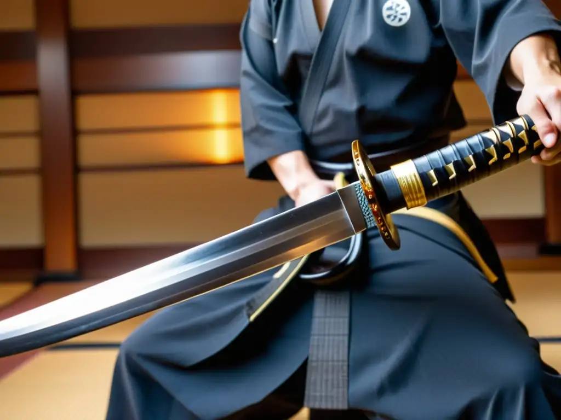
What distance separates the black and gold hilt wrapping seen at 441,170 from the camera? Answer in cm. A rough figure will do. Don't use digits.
ninety-seven centimetres
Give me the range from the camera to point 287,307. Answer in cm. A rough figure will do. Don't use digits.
one hundred four centimetres
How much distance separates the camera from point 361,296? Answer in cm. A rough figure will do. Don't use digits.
one hundred three centimetres
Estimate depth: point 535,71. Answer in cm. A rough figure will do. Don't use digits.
ninety-eight centimetres
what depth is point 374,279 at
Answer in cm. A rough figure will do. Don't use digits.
one hundred three centimetres
